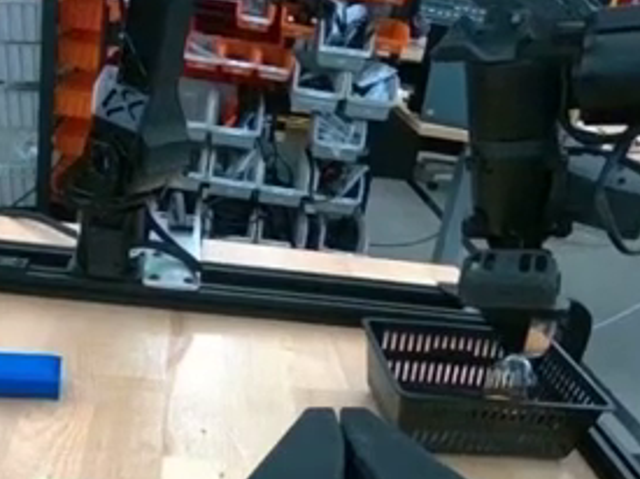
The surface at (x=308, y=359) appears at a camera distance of 2.0 feet.
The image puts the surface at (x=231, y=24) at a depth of 7.3 feet.
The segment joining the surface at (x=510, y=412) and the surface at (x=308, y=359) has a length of 0.6 feet.
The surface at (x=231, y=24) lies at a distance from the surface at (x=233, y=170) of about 1.4 feet.
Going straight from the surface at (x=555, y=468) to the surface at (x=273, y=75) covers 6.0 feet.
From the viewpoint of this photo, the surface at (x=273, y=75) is 7.3 feet away.
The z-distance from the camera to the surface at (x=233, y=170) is 7.6 feet.
